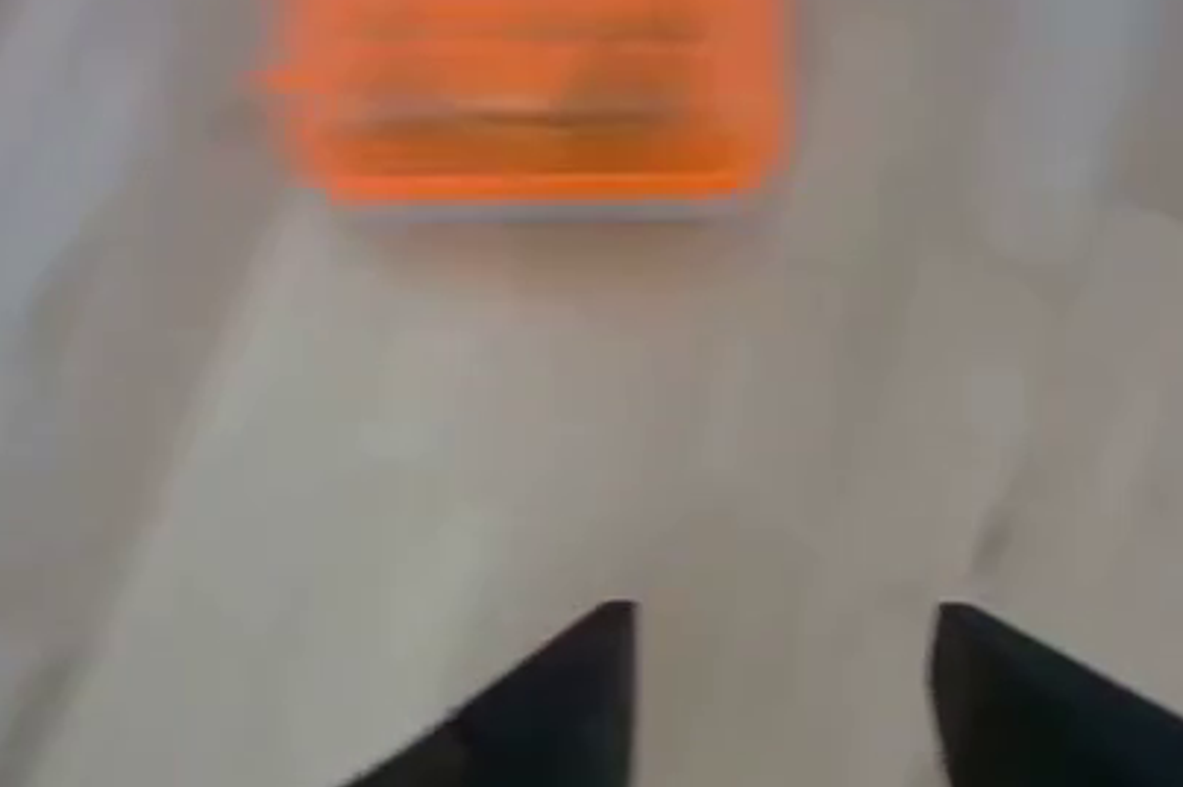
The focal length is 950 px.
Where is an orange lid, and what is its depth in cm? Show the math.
Location: (497, 74)
Edge pixels: (277, 77), (782, 77)
Apparent span = 782 - 277 = 505 px
Physical span ≈ 15.4 cm
Depth = focal length · physical span / apparent span = 950 · 15.4 / 505 = 29.0 cm
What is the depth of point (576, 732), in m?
0.076
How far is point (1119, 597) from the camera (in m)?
0.297
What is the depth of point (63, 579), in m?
0.263
